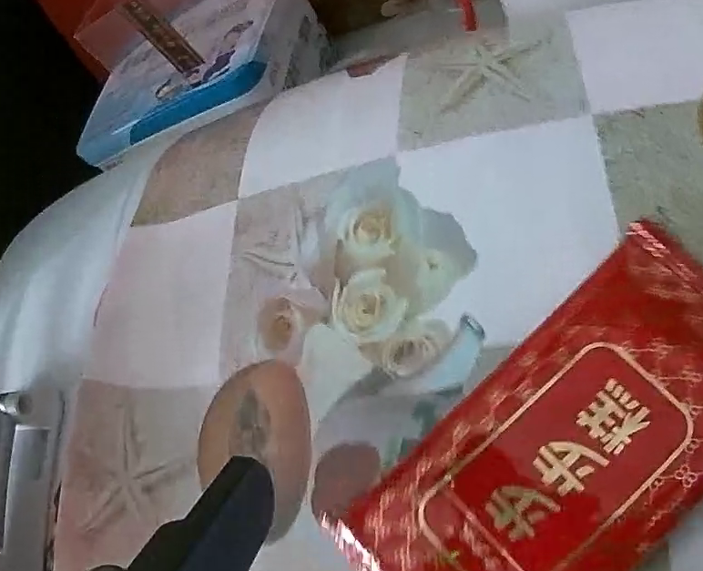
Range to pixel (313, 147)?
Somewhere near 19.6 cm.
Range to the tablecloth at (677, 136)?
Somewhere near 13.6 cm.
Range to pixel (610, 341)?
Somewhere near 11.8 cm.
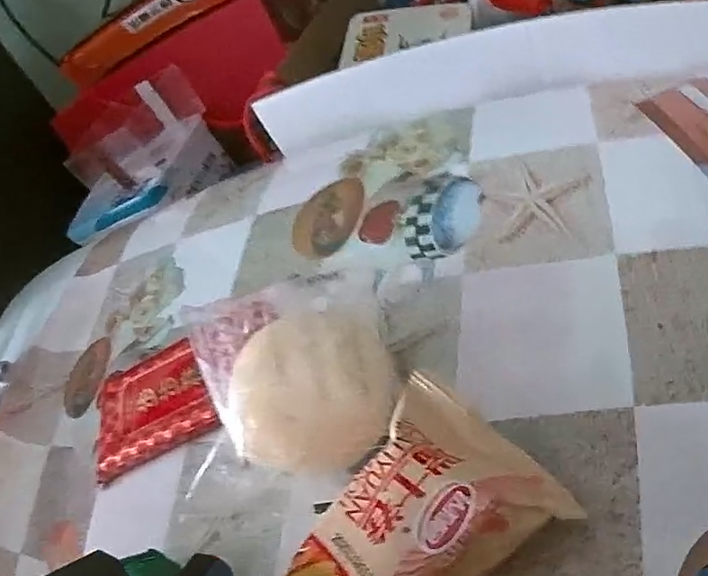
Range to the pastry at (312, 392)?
Somewhere near 17.2 cm.
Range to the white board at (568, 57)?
Somewhere near 27.9 cm.
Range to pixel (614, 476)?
Somewhere near 14.4 cm.
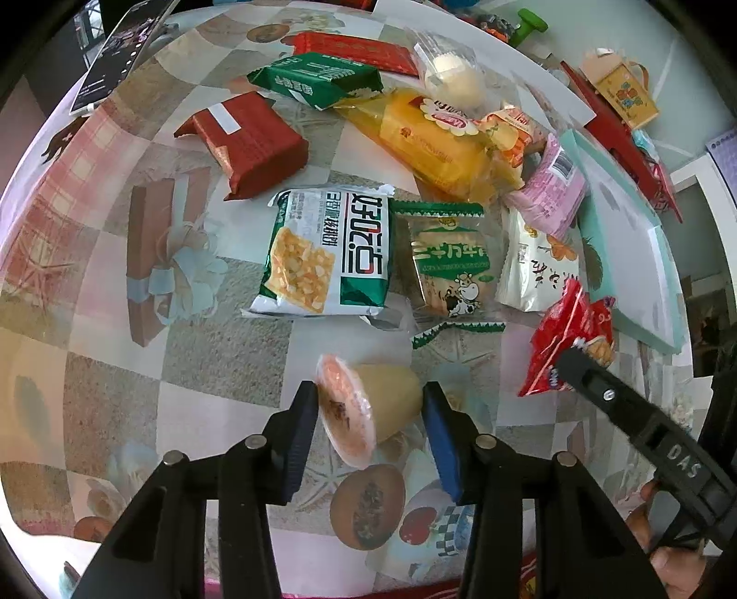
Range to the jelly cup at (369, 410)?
Somewhere near 9.5 cm.
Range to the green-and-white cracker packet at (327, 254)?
Somewhere near 11.5 cm.
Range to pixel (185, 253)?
Somewhere near 12.1 cm.
